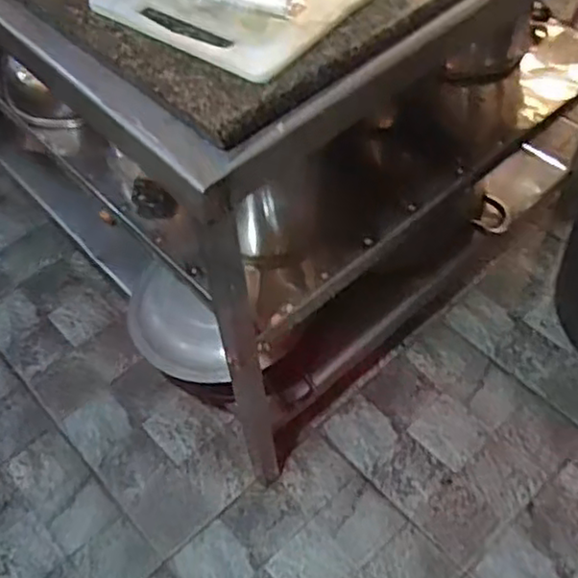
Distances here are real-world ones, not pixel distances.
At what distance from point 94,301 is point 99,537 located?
22.74 inches

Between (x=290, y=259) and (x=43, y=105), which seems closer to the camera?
(x=290, y=259)

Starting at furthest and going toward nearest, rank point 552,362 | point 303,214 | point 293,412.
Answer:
point 552,362 > point 293,412 > point 303,214

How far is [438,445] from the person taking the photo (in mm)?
1446

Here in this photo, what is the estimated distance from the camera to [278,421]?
1.343 m

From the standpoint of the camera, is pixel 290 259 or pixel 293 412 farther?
pixel 293 412

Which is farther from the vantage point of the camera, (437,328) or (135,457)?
(437,328)

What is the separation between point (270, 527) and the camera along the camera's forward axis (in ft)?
4.436

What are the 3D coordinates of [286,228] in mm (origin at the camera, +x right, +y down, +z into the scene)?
(-4, -101, 1167)

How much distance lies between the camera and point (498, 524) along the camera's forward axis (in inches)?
53.02

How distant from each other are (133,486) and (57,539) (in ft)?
0.573

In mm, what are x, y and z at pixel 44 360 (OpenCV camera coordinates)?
(-567, 166, 1605)

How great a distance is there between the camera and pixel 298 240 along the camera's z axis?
120.0 centimetres

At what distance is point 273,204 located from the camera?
112.4 cm

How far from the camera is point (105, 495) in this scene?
1413mm

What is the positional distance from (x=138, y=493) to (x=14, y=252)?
28.84 inches

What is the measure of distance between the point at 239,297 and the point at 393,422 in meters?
0.661

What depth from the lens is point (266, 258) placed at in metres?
1.203

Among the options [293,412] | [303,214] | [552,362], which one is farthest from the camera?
[552,362]

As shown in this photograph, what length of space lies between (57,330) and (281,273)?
70.2cm

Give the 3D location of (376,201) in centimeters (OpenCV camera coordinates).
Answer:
(18.0, -18.0, 143.3)

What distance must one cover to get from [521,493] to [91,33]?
1.128m

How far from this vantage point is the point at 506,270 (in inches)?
67.18
